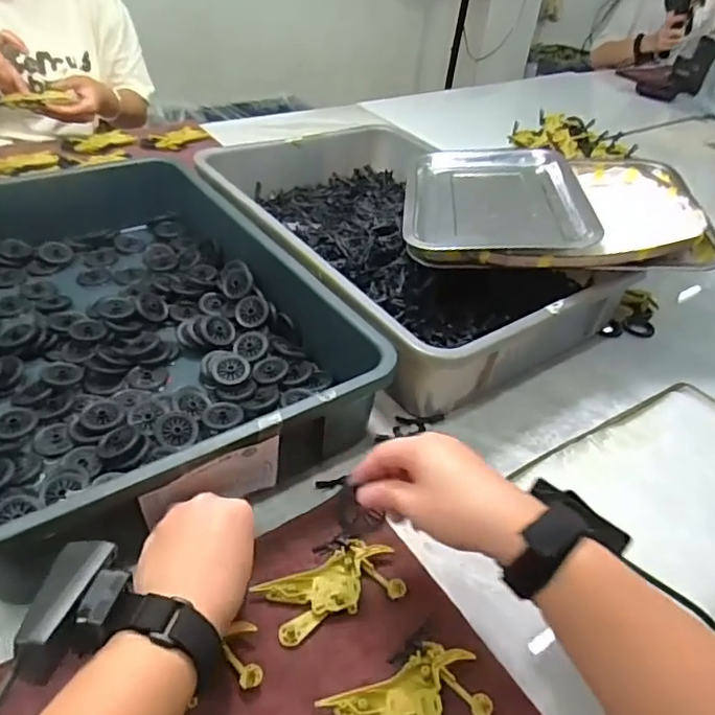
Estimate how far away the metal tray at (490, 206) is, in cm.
72.1
